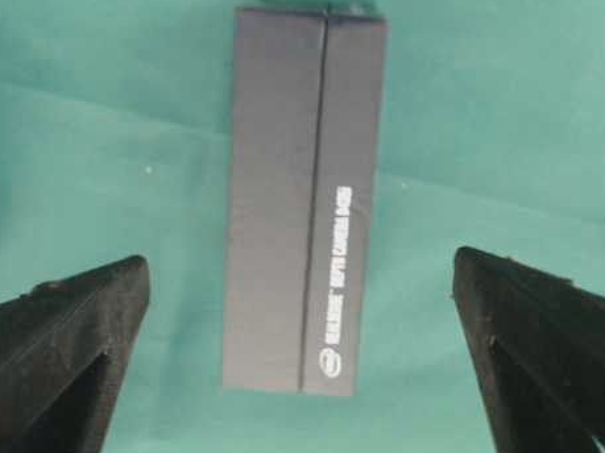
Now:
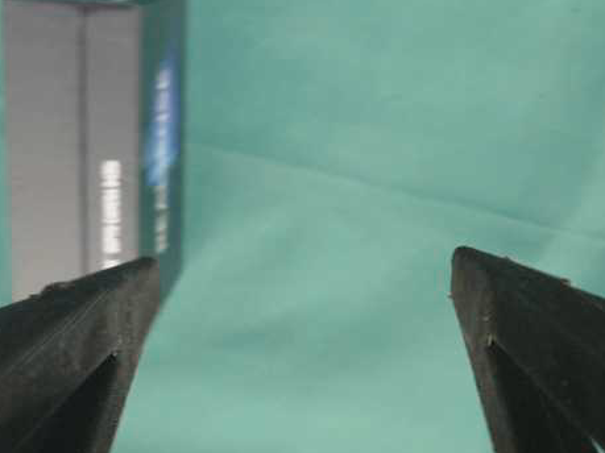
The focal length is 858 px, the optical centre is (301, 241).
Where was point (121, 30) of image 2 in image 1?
[367, 45]
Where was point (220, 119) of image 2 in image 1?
[402, 143]
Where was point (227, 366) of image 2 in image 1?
[392, 407]
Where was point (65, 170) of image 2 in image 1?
[292, 197]
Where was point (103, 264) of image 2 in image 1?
[328, 297]
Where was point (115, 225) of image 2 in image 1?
[342, 257]
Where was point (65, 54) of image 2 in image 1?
[303, 71]
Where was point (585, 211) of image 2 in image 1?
out of view
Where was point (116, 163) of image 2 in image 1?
[349, 190]
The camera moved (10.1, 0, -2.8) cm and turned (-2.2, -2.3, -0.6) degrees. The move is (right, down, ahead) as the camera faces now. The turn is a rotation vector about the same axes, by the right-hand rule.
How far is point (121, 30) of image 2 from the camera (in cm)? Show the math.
Match in image 1: (367, 45)
Lens distortion: small
Without the rotation = (367, 45) rotated by (2.2, 2.3, 0.6) degrees = (405, 10)
Shift in x = 405 − 121 = 284 px
Pixels from centre = 405 − 301 = 104 px
Depth = (focal length × move right − pixels from centre × move ahead) / shift = (858 × 10.1 − 104 × (-2.8)) / 284 = (8665.8 − (-291.2)) / 284 = 8957 / 284 = 31.5 cm
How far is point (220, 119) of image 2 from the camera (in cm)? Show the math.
Match in image 1: (402, 143)
Lens distortion: small
Without the rotation = (402, 143) rotated by (2.2, 2.3, 0.6) degrees = (439, 110)
Shift in x = 439 − 220 = 219 px
Pixels from centre = 439 − 301 = 138 px
Depth = (focal length × move right − pixels from centre × move ahead) / shift = (858 × 10.1 − 138 × (-2.8)) / 219 = (8665.8 − (-386.4)) / 219 = 9052.2 / 219 = 41.3 cm
